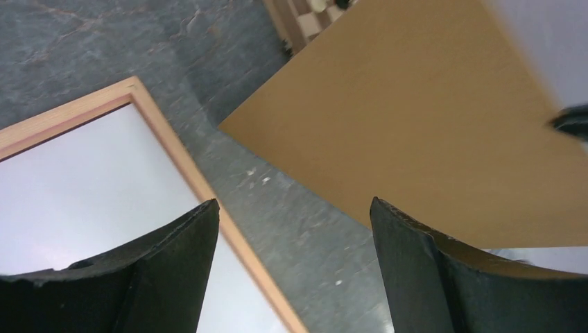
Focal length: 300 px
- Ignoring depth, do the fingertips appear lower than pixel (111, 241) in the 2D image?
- No.
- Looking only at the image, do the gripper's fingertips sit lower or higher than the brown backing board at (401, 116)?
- Lower.
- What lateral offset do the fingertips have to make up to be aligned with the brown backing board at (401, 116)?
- Right: 3.6 inches.
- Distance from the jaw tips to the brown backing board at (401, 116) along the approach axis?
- 4.7 inches.
